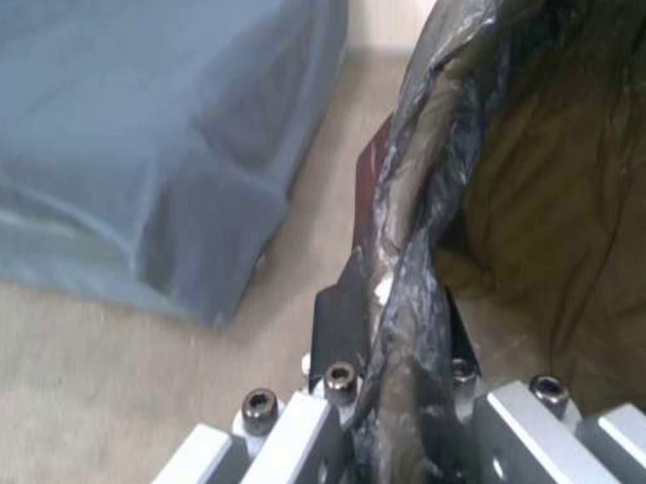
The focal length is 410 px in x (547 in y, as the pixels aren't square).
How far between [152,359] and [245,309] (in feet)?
0.535

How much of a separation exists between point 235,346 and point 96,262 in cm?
24.8

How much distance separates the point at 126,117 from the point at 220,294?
205 mm

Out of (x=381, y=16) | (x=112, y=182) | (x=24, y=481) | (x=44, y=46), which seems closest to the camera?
(x=112, y=182)

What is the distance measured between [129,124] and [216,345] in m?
0.308

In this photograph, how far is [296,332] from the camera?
69.5 cm

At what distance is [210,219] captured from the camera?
0.526m

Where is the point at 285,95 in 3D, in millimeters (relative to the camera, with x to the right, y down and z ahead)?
(-62, -183, 708)

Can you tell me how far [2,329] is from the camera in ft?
2.533

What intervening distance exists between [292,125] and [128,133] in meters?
0.298

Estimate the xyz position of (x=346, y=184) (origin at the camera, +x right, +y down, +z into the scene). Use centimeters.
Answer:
(5.1, -9.2, 90.4)

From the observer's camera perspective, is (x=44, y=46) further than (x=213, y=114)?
Yes

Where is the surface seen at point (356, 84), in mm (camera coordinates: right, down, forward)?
(93, -324, 1151)

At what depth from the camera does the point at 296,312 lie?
28.44 inches

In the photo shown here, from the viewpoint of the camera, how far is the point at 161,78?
57.5cm

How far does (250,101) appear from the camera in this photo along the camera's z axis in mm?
606

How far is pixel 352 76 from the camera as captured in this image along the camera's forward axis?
1.179 meters

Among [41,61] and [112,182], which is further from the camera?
[41,61]

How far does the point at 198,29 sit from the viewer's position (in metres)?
0.657

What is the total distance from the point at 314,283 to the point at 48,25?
1.918ft

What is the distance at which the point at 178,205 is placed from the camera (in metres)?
0.491

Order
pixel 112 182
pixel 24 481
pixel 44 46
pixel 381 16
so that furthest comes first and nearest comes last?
pixel 381 16
pixel 44 46
pixel 24 481
pixel 112 182

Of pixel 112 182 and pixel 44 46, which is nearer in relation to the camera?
pixel 112 182
